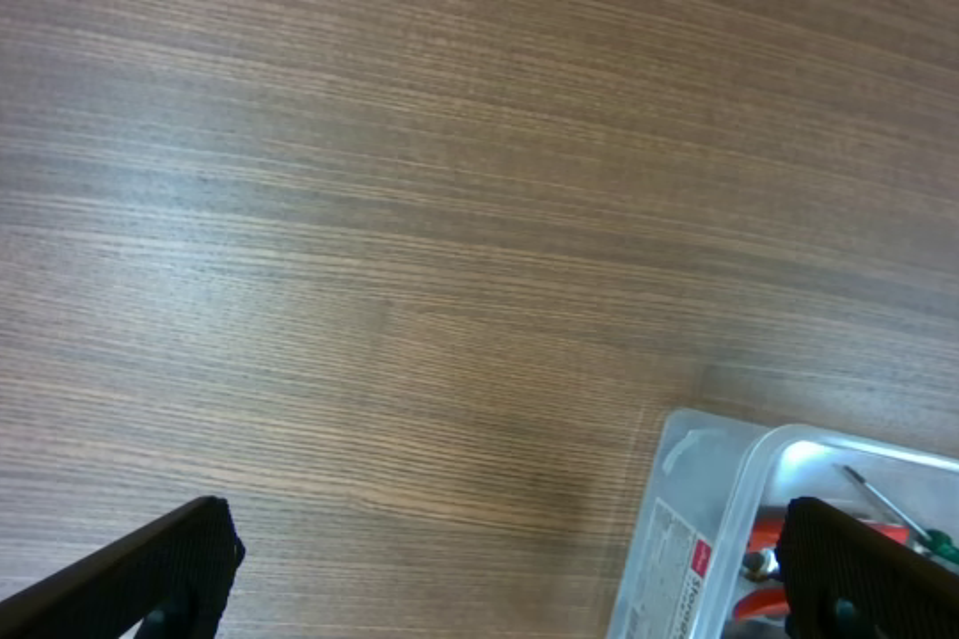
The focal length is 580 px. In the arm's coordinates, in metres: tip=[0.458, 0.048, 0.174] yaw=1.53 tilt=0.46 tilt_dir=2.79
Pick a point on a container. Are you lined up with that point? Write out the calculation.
Container: pixel (734, 469)
Where the gripper would land: (452, 381)
Offset right in the image ≈ 0.097 m
Offset up in the image ≈ -0.021 m
Image right, in the arm's axes = (cos(yaw), sin(yaw)) = (cos(1.53), sin(1.53)) = (0.041, 0.999)
Image up, in the arm's axes = (-sin(yaw), cos(yaw)) = (-0.999, 0.041)
Move = offset right * image right + offset up * image up = 0.097 * (0.041, 0.999) + (-0.021) * (-0.999, 0.041) = (0.025, 0.096) m
New position = tip + move = (0.458, 0.048) + (0.025, 0.096) = (0.483, 0.144) m
Length of the move = sqrt(0.025^2 + 0.096^2) = 0.099 m
Lined up (within 0.02 m)? 0.099 >= 0.02, so no
